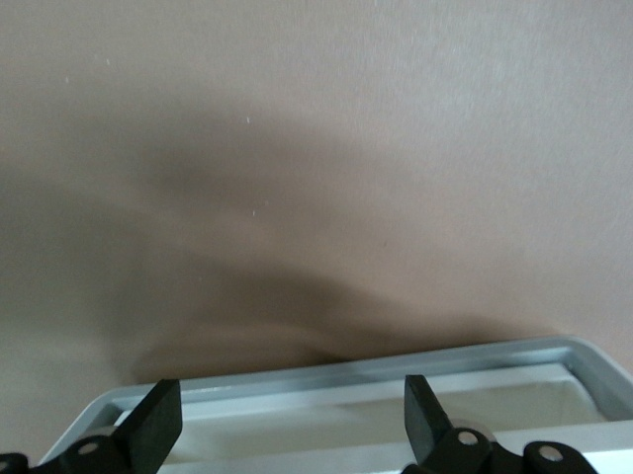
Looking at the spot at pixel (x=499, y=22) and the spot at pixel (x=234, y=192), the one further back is the spot at pixel (x=234, y=192).
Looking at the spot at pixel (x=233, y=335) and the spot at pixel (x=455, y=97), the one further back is the spot at pixel (x=233, y=335).
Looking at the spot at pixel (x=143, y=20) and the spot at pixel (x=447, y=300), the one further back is the spot at pixel (x=447, y=300).
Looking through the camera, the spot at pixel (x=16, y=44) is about 17 centimetres away.
